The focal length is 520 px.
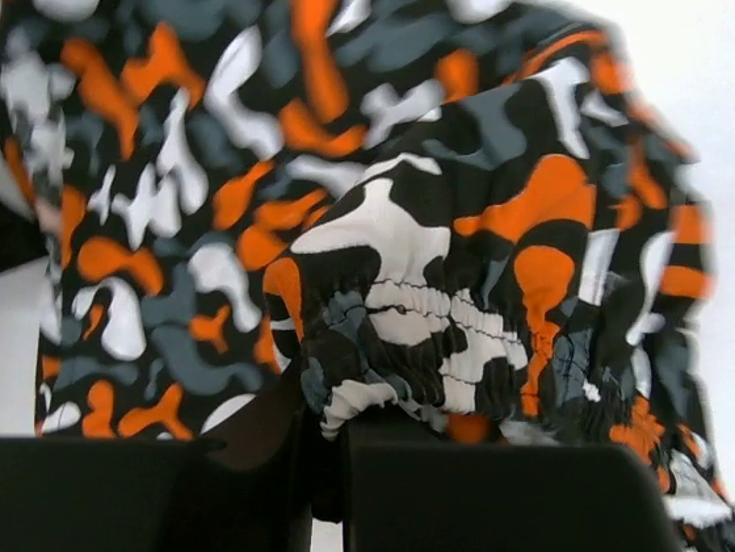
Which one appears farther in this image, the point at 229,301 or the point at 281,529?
the point at 229,301

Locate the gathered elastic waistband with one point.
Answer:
(446, 326)

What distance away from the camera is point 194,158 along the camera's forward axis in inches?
11.91

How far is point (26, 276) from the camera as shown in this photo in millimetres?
322

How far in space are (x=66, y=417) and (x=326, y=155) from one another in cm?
23.2

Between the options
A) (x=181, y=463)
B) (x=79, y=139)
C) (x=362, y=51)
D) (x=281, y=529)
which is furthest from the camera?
(x=79, y=139)

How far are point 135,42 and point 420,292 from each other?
0.262 metres

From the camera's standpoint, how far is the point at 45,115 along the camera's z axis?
1.013ft

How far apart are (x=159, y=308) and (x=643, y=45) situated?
0.310 meters

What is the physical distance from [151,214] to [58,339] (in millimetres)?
106

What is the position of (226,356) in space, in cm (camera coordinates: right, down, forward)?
(-8.6, 5.0, 31.1)

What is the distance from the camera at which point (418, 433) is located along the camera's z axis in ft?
0.268

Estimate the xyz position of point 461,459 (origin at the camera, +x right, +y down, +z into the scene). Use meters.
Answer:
(0.006, 0.012, 0.033)

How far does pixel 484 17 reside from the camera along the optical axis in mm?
265

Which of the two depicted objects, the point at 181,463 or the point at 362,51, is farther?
the point at 362,51

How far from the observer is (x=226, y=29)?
0.282 metres

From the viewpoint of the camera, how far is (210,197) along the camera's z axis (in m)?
0.306

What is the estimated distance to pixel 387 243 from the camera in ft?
0.392
